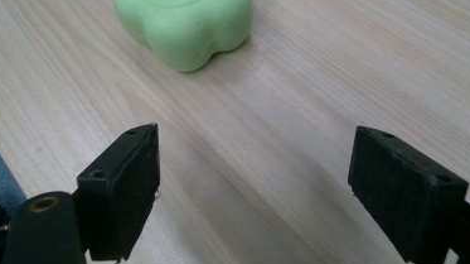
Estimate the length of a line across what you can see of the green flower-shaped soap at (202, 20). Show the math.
True size ~ 6.1 cm
Opposite edges: (120, 20), (251, 20)
Apparent size = 251 - 120 = 131 px
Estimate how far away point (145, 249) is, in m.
0.120
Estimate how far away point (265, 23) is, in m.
0.150
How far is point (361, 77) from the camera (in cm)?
13.5
